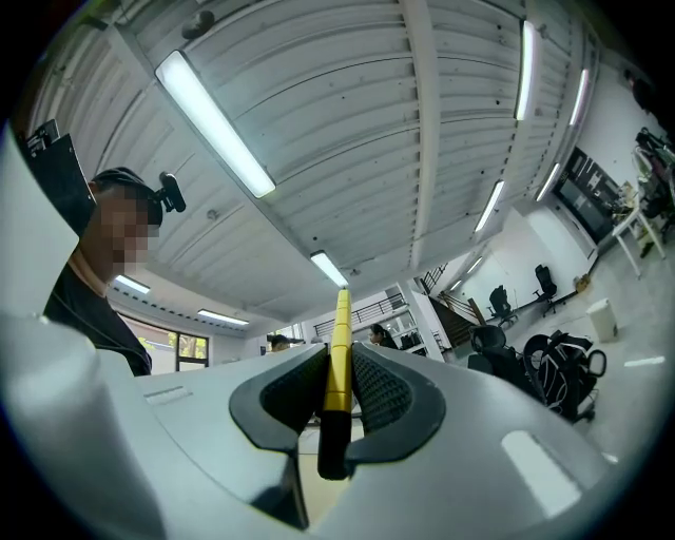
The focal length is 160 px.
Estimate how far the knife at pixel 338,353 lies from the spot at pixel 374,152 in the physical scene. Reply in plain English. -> The real-world distance between the spot at pixel 374,152 and the knife at pixel 338,353 is approximately 1.84 m.
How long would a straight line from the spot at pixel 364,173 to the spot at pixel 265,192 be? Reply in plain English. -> The spot at pixel 364,173 and the spot at pixel 265,192 sit about 1.08 m from each other.
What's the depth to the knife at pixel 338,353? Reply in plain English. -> Looking through the camera, the knife at pixel 338,353 is about 0.10 m away.
